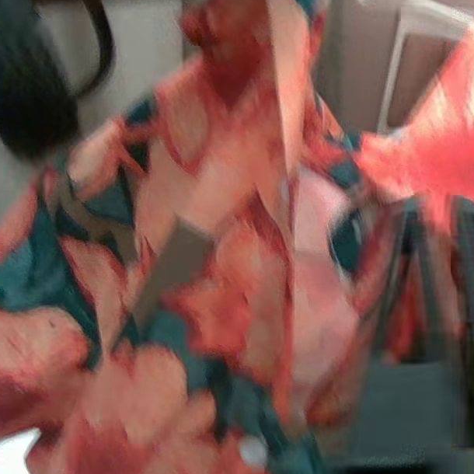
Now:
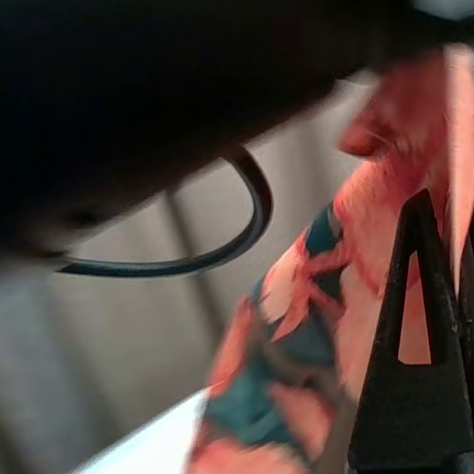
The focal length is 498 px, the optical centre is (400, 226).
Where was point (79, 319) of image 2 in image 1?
out of view
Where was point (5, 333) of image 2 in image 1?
out of view
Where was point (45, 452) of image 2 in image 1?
out of view
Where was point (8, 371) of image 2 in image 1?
out of view
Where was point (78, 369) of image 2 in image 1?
out of view
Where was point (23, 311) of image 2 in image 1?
out of view
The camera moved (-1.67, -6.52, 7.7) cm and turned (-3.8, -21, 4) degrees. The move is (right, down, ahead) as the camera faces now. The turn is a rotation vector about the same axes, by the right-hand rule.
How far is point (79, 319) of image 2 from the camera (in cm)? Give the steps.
Same point in image 1: out of view, so can't triangulate
Estimated depth ~ 95.4 cm
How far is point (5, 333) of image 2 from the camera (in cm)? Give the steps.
Same point in image 1: out of view, so can't triangulate
Estimated depth ~ 86.9 cm
